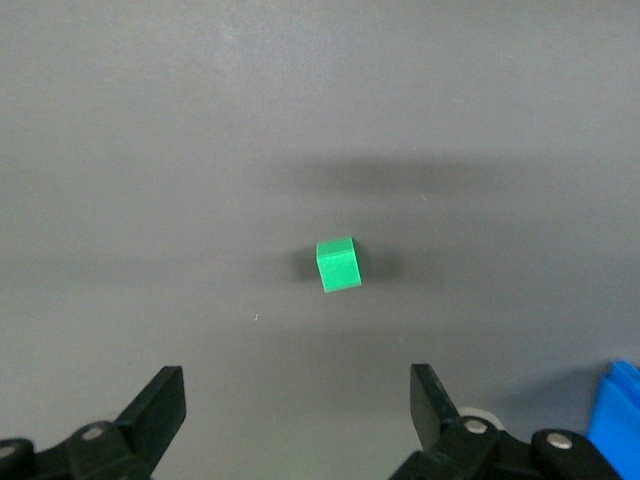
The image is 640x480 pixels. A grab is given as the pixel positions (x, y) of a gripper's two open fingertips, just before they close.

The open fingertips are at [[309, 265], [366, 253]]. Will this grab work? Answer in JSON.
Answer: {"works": true}

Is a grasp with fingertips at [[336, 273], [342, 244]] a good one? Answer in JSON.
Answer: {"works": false, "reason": "too_narrow"}

